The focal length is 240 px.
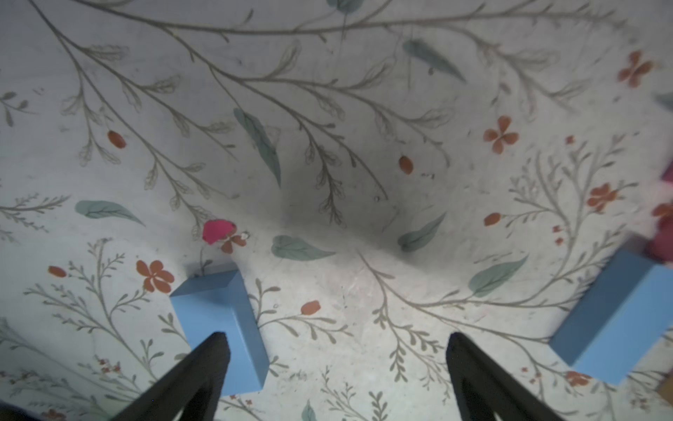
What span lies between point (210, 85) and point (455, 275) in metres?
0.141

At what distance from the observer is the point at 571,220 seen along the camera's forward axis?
0.369ft

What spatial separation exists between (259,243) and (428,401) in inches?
5.38

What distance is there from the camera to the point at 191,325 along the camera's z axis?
4.44 inches

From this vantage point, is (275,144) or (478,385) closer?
(478,385)

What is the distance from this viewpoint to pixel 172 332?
132 millimetres

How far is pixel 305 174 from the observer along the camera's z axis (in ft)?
0.354

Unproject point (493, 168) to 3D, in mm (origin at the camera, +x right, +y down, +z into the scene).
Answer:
(71, -18, 106)

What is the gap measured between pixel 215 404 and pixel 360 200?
9.4 centimetres

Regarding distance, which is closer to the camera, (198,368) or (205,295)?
(198,368)

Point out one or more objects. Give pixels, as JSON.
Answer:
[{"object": "loose blue block", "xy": [218, 328]}]

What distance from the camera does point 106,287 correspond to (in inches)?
4.91

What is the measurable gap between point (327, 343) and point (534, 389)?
0.129 meters

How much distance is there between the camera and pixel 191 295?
4.27 inches

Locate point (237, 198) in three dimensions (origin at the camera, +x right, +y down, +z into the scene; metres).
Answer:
(-0.047, -0.005, 0.111)

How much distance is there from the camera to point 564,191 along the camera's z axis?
0.357 ft

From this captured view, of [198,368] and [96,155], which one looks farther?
[96,155]

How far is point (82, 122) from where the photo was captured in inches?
4.03
